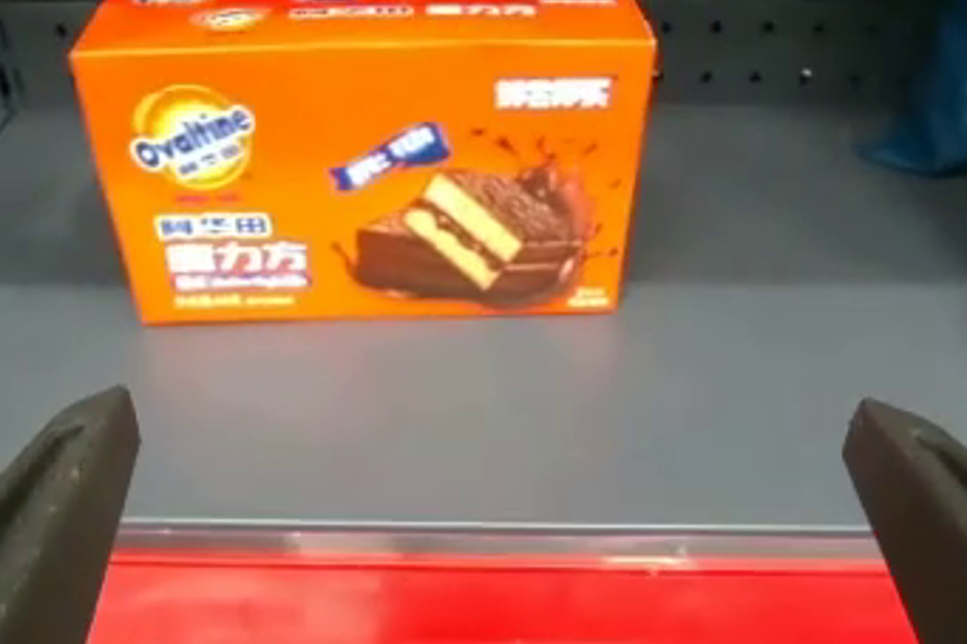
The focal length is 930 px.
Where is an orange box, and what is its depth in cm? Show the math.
Location: (370, 154)
Edge pixels: (97, 165), (638, 152)
Size in pixels = √((638 - 97)² + (165 - 152)²) = 541 px
Physical size ≈ 16.7 cm
Distance from the camera = focal length × physical size / size in pixels = 930 × 16.7 / 541 = 28.7 cm
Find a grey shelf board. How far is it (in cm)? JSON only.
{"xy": [647, 418], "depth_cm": 28.8}
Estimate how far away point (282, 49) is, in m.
0.262
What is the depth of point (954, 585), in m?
0.099
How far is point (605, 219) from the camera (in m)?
0.299
